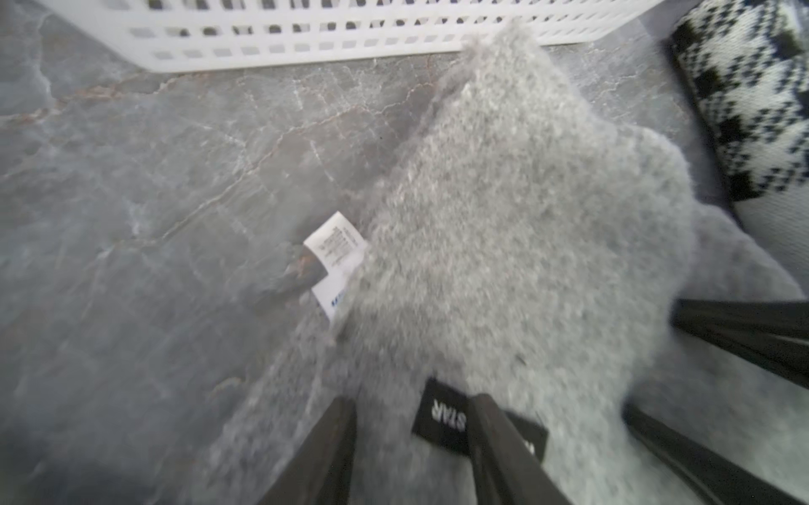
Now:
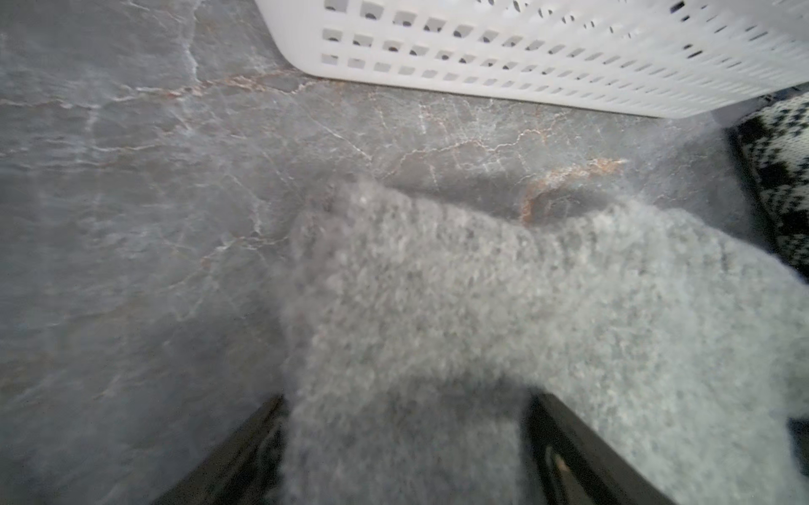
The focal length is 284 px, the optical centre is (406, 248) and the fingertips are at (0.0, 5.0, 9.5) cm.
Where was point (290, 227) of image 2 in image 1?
[171, 224]
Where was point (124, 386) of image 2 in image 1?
[32, 384]
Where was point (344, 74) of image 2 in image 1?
[194, 65]
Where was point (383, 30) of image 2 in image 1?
[191, 19]
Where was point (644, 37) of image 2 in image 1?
out of view
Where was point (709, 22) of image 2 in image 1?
out of view
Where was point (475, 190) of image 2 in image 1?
[362, 157]
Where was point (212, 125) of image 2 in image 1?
[76, 140]
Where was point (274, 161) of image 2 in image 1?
[144, 165]
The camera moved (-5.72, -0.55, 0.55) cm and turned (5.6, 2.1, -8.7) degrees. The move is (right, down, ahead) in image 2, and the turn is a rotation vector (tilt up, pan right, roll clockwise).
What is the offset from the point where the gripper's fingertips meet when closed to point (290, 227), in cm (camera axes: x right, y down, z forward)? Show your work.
Match in image 1: (171, 224)
Lens distortion: small
With the camera's turn undone = (171, 224) rotated by (-5.6, -2.1, 8.7) degrees = (160, 215)
Shift in x = 160 - 290 = -130 px
Pixels from centre = 160 - 406 = -246 px
Depth = (focal length * move right - pixels from centre * move ahead) / shift = (284 * (-5.72) - (-246) * 0.55) / (-130) = (-1624.48 - (-135.3)) / (-130) = -1489.18 / (-130) = 11.5 cm
Right of the camera = (x - centre x) * depth / focal length = (290 - 406) * 11.5 / 284 = -4.7 cm
Down from the camera = (y - centre y) * depth / focal length = (227 - 248) * 11.5 / 284 = -0.9 cm
Offset = (right, down, depth) - fingertips = (-4.7, -0.9, 11.5) - (0.0, 5.0, 9.5) = (-4.7, -5.9, 2.0) cm
Between the fingers? no
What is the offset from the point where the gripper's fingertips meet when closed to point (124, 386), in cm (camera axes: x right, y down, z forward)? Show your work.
Match in image 1: (32, 384)
Lens distortion: small
With the camera's turn undone = (32, 384) rotated by (-5.6, -2.1, 8.7) degrees = (-37, 362)
Shift in x = -37 - 124 = -161 px
Pixels from centre = -37 - 406 = -443 px
Depth = (focal length * move right - pixels from centre * move ahead) / shift = (284 * (-5.72) - (-443) * 0.55) / (-161) = (-1624.48 - (-243.65)) / (-161) = -1380.83 / (-161) = 8.6 cm
Right of the camera ≈ -8.6 cm
Down from the camera ≈ 3.9 cm
Offset = (right, down, depth) - fingertips = (-8.6, 3.9, 8.6) - (0.0, 5.0, 9.5) = (-8.6, -1.1, -0.9) cm
Between the fingers? no
